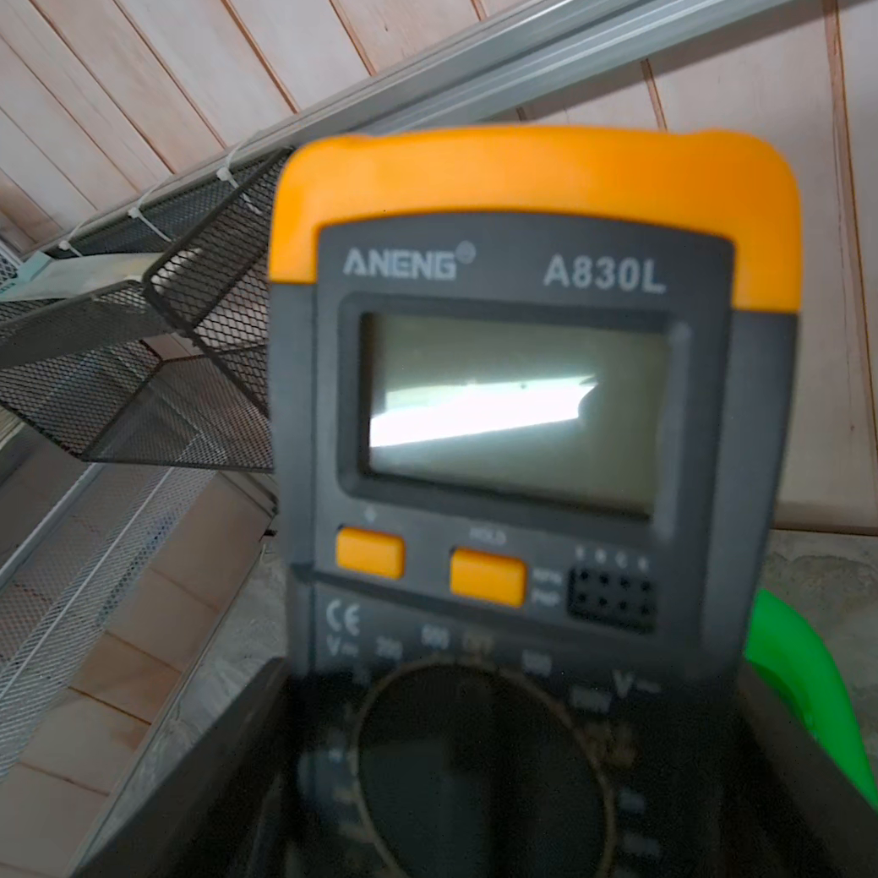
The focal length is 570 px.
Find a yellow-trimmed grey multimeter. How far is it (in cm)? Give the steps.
Position in the image: (538, 292)
Endpoints: (281, 501), (772, 505)
Size in pixels = √((772 - 281)² + (505 - 501)²) = 491 px
Real size ≈ 6.1 cm
Depth = focal length · real size / size in pixels = 570 · 6.1 / 491 = 7.1 cm
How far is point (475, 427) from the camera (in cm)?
7.0
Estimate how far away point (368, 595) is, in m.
0.073
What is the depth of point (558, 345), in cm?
6.6
